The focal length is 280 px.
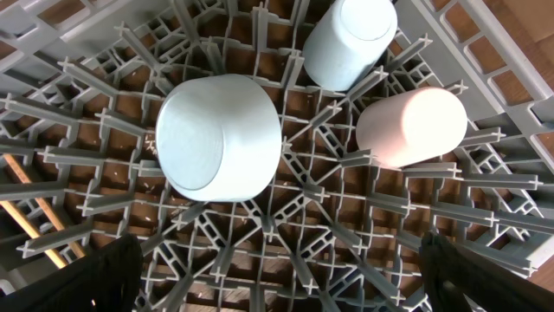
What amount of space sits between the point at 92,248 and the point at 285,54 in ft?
0.992

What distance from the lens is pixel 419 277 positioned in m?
0.086

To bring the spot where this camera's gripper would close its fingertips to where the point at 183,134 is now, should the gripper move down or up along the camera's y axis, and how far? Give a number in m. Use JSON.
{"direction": "up", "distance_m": 0.051}

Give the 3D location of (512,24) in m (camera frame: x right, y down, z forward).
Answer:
(0.305, -0.166, 0.356)

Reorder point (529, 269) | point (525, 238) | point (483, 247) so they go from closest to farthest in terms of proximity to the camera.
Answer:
point (529, 269)
point (483, 247)
point (525, 238)

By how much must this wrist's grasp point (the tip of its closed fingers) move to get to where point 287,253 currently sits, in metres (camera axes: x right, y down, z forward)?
(0.015, 0.074, 0.214)

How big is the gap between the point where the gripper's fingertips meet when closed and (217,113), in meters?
0.137

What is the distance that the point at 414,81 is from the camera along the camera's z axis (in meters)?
0.326

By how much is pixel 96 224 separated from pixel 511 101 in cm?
44.6

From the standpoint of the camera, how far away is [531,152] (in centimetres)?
28.8

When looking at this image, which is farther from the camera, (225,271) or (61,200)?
(61,200)

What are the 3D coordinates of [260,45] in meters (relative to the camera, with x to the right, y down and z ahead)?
(-0.015, -0.119, 0.306)

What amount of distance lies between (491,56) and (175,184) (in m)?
0.315

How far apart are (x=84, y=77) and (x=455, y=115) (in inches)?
12.51

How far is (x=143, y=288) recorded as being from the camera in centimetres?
29.6

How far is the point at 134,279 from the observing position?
0.089 metres

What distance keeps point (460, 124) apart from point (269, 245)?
0.710ft

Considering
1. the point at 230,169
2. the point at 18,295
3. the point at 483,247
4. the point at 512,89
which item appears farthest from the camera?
the point at 483,247

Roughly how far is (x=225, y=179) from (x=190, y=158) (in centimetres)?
3.4

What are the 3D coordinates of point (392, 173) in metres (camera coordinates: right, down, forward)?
(0.138, 0.022, 0.328)

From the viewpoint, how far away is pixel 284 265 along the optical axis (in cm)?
31.5

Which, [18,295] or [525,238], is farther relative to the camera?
[525,238]

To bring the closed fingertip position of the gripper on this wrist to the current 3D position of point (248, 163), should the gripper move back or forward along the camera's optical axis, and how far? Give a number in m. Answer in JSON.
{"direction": "forward", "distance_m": 0.122}

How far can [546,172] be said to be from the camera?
0.288m

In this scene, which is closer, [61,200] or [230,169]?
[230,169]

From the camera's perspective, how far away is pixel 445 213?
0.977 feet

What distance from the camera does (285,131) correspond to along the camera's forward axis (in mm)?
320
